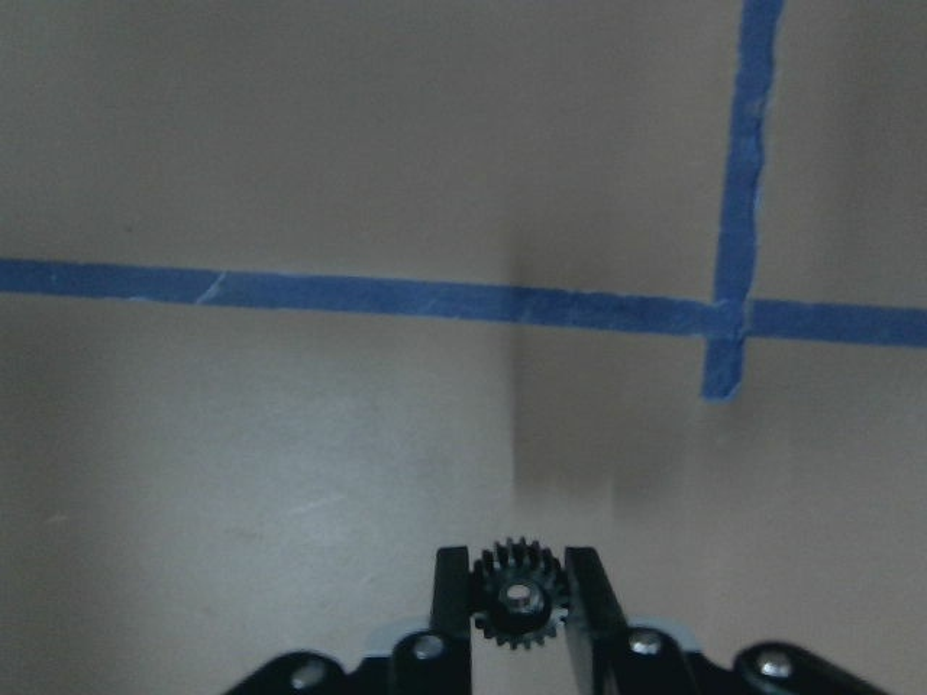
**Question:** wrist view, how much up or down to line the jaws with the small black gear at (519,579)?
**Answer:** Up 0.3 in

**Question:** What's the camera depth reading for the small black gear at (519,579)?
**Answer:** 5.8 in

